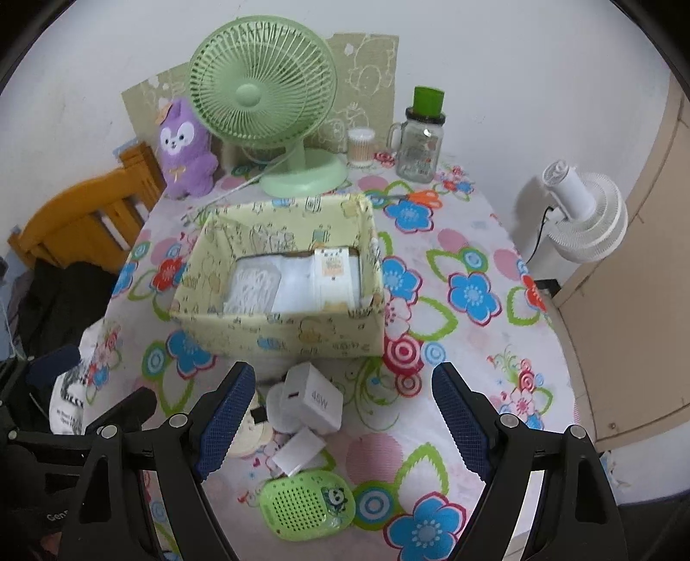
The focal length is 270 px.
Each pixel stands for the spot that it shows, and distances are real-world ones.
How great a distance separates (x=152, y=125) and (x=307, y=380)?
0.637 m

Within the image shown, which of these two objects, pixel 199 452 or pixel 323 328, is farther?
pixel 323 328

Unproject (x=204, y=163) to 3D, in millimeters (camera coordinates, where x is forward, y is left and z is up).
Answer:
(432, 278, 263)

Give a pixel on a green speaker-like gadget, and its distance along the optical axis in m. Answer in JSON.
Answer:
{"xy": [308, 502], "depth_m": 0.196}

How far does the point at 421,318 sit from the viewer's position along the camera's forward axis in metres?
0.311

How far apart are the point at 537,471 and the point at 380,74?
69.7 centimetres

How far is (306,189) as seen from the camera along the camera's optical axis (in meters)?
0.444

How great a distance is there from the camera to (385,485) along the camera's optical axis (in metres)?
0.211

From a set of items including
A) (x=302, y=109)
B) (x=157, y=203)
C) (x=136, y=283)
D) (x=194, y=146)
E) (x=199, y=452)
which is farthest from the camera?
(x=157, y=203)

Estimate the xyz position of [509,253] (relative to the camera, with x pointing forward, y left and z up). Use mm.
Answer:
(372, -274, 70)

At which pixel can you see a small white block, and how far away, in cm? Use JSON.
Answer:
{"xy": [299, 455], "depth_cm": 20.0}

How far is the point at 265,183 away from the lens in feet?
1.524

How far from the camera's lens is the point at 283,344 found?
0.244 m

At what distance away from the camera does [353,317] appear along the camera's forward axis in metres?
0.206

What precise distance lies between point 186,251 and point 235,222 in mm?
156

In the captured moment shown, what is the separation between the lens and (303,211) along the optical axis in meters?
0.296

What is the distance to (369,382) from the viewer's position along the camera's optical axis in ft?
0.892

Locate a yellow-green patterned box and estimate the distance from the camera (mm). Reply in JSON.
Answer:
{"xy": [276, 328], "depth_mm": 216}

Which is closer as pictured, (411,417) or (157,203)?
(411,417)

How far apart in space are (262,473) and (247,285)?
21.6 cm

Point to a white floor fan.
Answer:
(582, 211)
